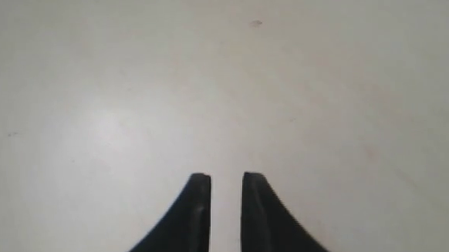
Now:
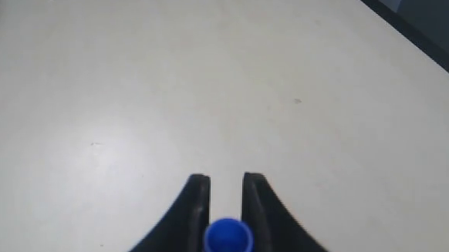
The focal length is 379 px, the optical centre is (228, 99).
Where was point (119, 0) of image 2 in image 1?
out of view
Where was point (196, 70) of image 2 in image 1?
[151, 9]
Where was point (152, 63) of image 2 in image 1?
[97, 13]
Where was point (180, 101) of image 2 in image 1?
[136, 51]
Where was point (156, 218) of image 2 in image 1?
[119, 203]
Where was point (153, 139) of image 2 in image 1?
[106, 106]
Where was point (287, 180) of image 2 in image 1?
[278, 121]
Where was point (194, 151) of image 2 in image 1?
[157, 110]
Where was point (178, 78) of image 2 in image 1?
[130, 24]
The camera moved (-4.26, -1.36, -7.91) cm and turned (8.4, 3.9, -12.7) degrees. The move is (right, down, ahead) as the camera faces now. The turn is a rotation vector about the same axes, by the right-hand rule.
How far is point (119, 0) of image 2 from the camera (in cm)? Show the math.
In image 1: out of view, so can't triangulate
Estimated depth ≈ 52.3 cm
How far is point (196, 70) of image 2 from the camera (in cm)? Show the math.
In image 1: (151, 9)
Lens distortion: small
With the camera's turn undone = (151, 9) rotated by (-8.4, -3.9, 12.7) degrees = (142, 48)
Shift in x = 142 - 196 = -54 px
Pixels from centre = 142 - 228 = -86 px
Depth = (focal length * move right - pixels from centre * move ahead) / shift = (379 * (-4.26) - (-86) * (-7.91)) / (-54) = (-1614.54 - 680.26) / (-54) = -2294.8 / (-54) = 42.5 cm
